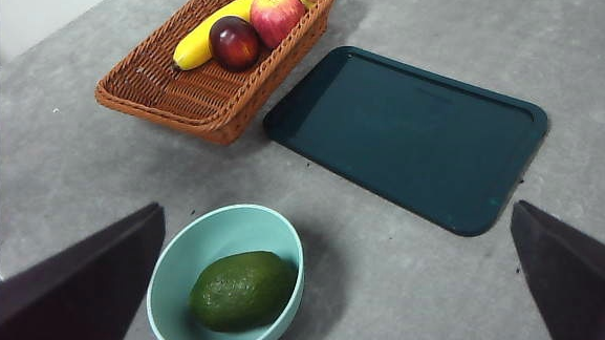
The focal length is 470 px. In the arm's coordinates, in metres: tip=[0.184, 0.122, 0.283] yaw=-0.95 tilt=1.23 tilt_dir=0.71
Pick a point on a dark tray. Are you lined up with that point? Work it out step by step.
Dark tray: at (408, 135)
Where the gripper would land if lowered straight down: below the image
Offset right in the image ≈ 0.015 m
Offset up in the image ≈ 0.267 m
Image right, in the arm's axes = (cos(yaw), sin(yaw)) = (cos(-0.95), sin(-0.95)) = (0.582, -0.813)
Image up, in the arm's axes = (-sin(yaw), cos(yaw)) = (0.813, 0.582)
Move = offset right × image right + offset up × image up = 0.015 × (0.582, -0.813) + 0.267 × (0.813, 0.582) = (0.226, 0.143) m
New position = tip + move = (0.184, 0.122) + (0.226, 0.143) = (0.410, 0.265) m
Length of the move = √(0.226² + 0.143²) = 0.267 m
Lined up (within 0.02 m)? 0.267 ≥ 0.02, so no
